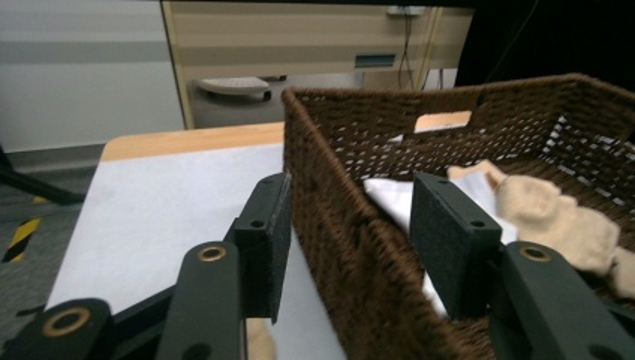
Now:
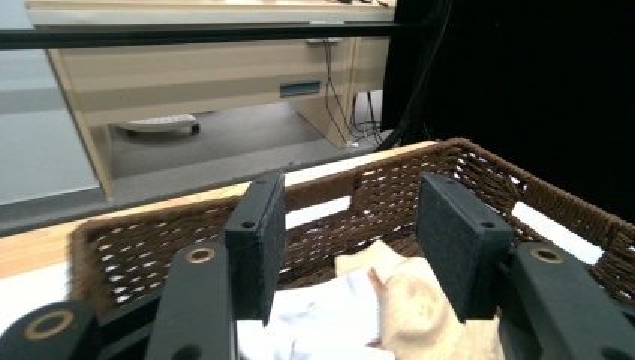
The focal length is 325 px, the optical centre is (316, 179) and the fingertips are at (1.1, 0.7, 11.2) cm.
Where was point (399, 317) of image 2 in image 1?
[519, 203]
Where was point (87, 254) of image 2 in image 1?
[303, 109]
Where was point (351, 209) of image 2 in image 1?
[469, 125]
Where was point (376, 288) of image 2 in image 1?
[492, 186]
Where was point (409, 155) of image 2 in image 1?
[528, 82]
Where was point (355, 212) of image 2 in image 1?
[473, 128]
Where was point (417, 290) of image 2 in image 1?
[531, 189]
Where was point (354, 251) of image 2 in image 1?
[464, 166]
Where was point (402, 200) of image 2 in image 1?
[512, 126]
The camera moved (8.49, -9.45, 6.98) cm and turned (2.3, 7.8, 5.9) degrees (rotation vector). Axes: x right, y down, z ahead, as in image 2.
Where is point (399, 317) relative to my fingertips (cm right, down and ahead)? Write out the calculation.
Same point in image 1: (519, 203)
Lens distortion: small
With the camera's turn undone = (519, 203) rotated by (-2.3, -7.8, -5.9) degrees = (464, 197)
Shift in y = 197 − 317 = -120 px
Pixels from centre = 197 − 179 = 18 px
Depth = (focal length × move down − pixels from centre × move ahead) ÷ shift = (325 × (-9.45) − 18 × 6.98) ÷ (-120) = (-3071.25 − 125.64) ÷ (-120) = -3196.89 ÷ (-120) = 26.6 cm
Right of the camera = (x − centre x) × depth ÷ focal length = (399 − 316) × 26.6 ÷ 325 = 6.8 cm
Down from the camera = (y − centre y) × depth ÷ focal length = (317 − 179) × 26.6 ÷ 325 = 11.3 cm
From the fingertips = (right, down, depth) − fingertips = (6.8, 11.3, 26.6) − (1.1, 0.7, 11.2) = (5.7, 10.6, 15.4) cm
Would closing now pinch that exact spot? no
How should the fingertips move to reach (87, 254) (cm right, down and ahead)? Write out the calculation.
Same point in image 1: (303, 109)
Lens distortion: small
With the camera's turn undone = (303, 109) rotated by (-2.3, -7.8, -5.9) degrees = (252, 126)
Shift in x = 252 − 87 = 165 px
Pixels from centre = 252 − 316 = -64 px
Depth = (focal length × move right − pixels from centre × move ahead) ÷ shift = (325 × 8.49 − (-64) × 6.98) ÷ 165 = (2759.25 − (-446.72)) ÷ 165 = 3205.97 ÷ 165 = 19.4 cm
Right of the camera ≈ -13.8 cm
Down from the camera ≈ 4.5 cm
From the fingertips = (right, down, depth) − fingertips = (-13.8, 4.5, 19.4) − (1.1, 0.7, 11.2) = (-14.9, 3.8, 8.2) cm
Would closing now pinch that exact spot? no
